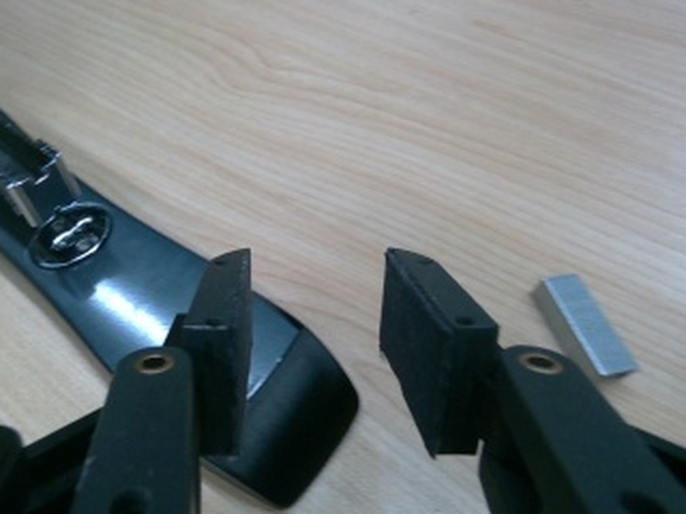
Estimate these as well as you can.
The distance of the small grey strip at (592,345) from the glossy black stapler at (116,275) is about 15 cm.
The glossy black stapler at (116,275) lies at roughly 15 cm from the camera.
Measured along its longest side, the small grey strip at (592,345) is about 3 cm.
